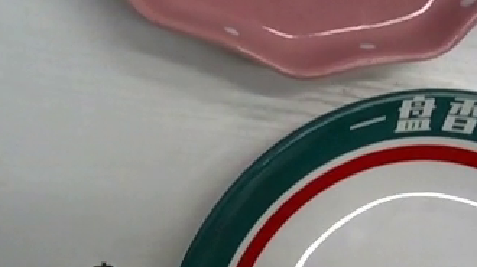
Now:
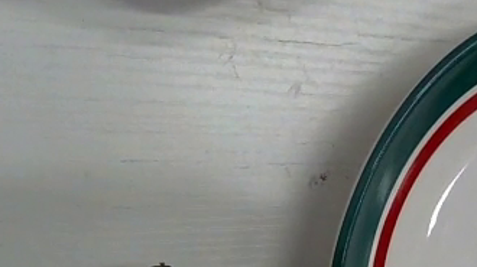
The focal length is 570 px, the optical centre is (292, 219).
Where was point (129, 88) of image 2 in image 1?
[237, 151]
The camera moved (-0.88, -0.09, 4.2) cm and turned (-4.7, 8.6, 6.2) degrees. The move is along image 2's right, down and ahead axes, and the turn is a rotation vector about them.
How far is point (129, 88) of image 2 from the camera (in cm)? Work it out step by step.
Same point in image 1: (237, 151)
Lens distortion: small
With the camera's turn undone = (237, 151) rotated by (4.7, -8.6, -6.2) degrees = (137, 112)
Shift in y = 112 - 88 = 24 px
Pixels from centre = 112 - 219 = -107 px
Depth = (focal length * move down - pixels from centre * move ahead) / shift = (570 * (-0.09) - (-107) * 4.2) / 24 = (-51.3 - (-449.4)) / 24 = 398.1 / 24 = 16.6 cm
